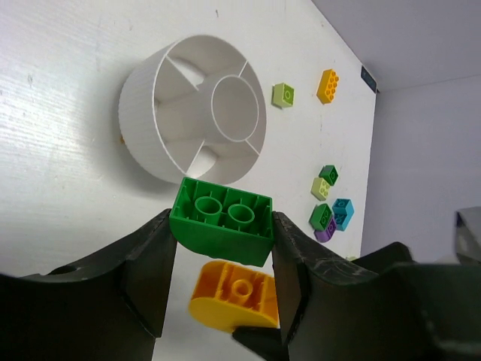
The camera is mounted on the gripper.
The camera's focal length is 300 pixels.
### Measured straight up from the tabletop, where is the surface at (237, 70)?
about 0.087 m

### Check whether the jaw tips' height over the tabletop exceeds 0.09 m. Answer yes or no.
yes

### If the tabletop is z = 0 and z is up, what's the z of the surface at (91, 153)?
about 0.000 m

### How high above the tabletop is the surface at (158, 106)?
about 0.029 m

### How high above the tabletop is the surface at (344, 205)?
about 0.026 m

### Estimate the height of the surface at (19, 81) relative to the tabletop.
about 0.000 m

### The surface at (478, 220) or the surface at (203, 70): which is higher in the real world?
the surface at (478, 220)

